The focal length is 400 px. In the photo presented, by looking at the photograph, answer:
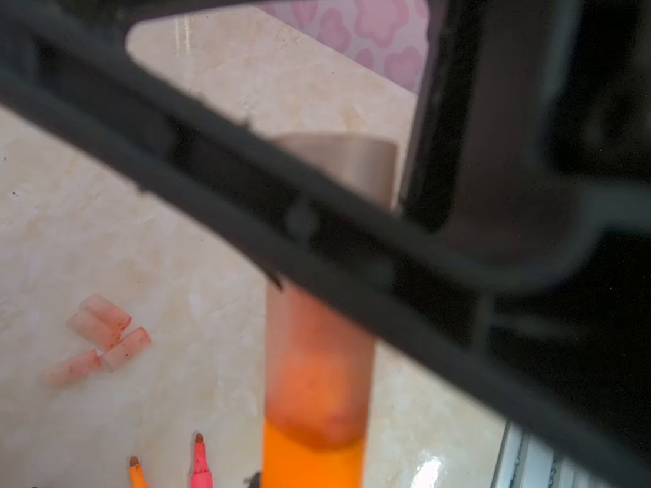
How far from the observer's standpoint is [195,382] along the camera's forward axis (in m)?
0.309

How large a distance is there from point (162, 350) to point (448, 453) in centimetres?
25.1

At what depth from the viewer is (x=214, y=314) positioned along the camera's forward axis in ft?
1.133

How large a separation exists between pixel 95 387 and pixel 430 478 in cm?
27.3

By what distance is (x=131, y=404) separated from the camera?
0.288 metres

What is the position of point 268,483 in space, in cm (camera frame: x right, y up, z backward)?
(-1.0, -4.0, -6.7)

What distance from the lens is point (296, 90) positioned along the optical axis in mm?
556

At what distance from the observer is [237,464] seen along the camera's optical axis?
11.17 inches

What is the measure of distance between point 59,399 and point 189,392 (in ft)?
0.310

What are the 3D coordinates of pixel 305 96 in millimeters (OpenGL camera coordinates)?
(-31, 187, -554)

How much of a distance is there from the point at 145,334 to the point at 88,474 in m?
0.099

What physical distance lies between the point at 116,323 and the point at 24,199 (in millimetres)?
165

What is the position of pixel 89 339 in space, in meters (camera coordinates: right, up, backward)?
(-0.192, -0.073, -0.306)

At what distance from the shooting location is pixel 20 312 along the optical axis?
0.306 m

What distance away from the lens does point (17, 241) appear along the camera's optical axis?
1.113 feet

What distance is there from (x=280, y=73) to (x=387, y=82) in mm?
164

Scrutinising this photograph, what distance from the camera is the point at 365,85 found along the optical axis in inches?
23.65

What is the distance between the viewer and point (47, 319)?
12.13 inches
